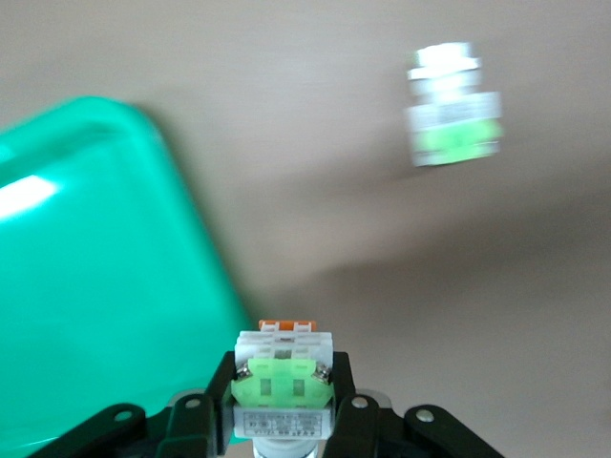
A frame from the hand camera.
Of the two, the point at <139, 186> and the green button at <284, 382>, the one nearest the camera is the green button at <284, 382>.
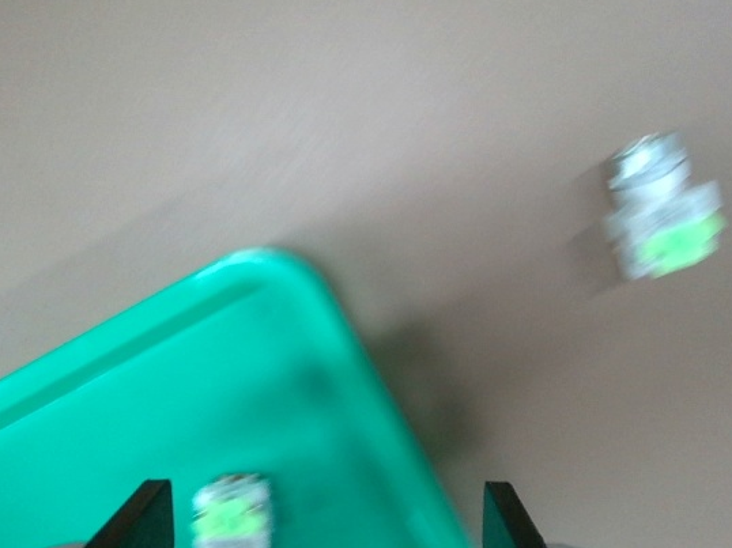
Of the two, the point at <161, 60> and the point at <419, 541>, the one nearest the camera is the point at <161, 60>.
